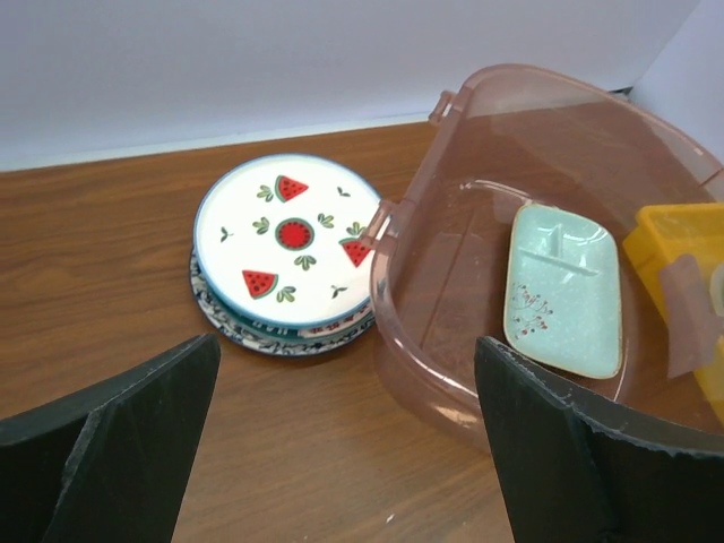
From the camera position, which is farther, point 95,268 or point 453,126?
point 95,268

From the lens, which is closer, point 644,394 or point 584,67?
point 644,394

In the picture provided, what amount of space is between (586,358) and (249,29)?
1.716ft

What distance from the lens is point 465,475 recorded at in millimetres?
407

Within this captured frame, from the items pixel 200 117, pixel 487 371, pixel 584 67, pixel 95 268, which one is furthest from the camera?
pixel 584 67

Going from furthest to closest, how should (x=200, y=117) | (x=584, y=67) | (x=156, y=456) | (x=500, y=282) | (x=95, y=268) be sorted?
(x=584, y=67) > (x=200, y=117) > (x=500, y=282) > (x=95, y=268) > (x=156, y=456)

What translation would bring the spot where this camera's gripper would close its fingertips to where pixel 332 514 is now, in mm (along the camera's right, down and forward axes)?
(-24, 180, 226)

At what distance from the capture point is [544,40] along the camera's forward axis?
25.91 inches

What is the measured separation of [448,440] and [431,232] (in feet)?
0.813

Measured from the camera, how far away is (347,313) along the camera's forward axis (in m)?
0.423

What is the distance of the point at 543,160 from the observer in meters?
0.574

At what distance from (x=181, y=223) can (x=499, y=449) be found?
468mm

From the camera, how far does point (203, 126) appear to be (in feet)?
1.899

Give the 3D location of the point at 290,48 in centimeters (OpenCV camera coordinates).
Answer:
(-9.6, -27.6, 53.3)

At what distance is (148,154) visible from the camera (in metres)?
0.549

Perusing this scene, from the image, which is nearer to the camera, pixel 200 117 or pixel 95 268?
pixel 95 268

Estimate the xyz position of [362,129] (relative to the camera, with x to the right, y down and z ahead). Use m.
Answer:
(-0.010, -0.209, 0.631)

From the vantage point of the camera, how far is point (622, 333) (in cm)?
51.7

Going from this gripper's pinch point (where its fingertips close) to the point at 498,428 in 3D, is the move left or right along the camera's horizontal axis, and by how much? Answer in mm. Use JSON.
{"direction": "right", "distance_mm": 44}

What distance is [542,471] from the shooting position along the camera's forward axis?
9.3 cm

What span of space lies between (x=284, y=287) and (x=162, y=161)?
256 millimetres

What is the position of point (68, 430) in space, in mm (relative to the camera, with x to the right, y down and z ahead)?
(-51, 26, 74)

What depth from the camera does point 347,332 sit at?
430 mm

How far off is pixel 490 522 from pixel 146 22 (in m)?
0.595

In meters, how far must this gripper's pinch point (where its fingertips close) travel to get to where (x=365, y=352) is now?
0.313

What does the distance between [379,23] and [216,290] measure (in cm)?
38.6

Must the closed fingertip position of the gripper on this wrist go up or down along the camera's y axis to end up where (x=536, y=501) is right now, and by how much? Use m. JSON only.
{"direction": "down", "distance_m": 0.025}
